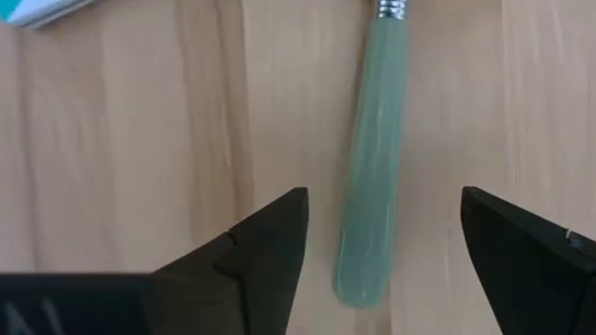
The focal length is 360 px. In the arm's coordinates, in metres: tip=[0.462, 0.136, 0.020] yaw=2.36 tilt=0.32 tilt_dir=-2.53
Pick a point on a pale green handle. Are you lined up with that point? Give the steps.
Pale green handle: pixel (365, 254)
Going straight down, the gripper lands at: (377, 188)
Error right in the picture ≈ -0.004 m
Error up in the picture ≈ -0.024 m
Picture right, in the arm's axes = (cos(yaw), sin(yaw)) = (cos(2.36), sin(2.36)) = (-0.710, 0.704)
Picture up, in the arm's axes = (-sin(yaw), cos(yaw)) = (-0.704, -0.710)
Move = error right * picture right + error up * picture up = -0.004 * (-0.710, 0.704) + (-0.024) * (-0.704, -0.710) = (0.020, 0.014) m
New position = tip + move = (0.462, 0.136) + (0.020, 0.014) = (0.482, 0.150) m
Distance to move = sqrt(0.020^2 + 0.014^2) = 0.024 m
Lined up (within 0.02 m)? 0.024 >= 0.02, so no
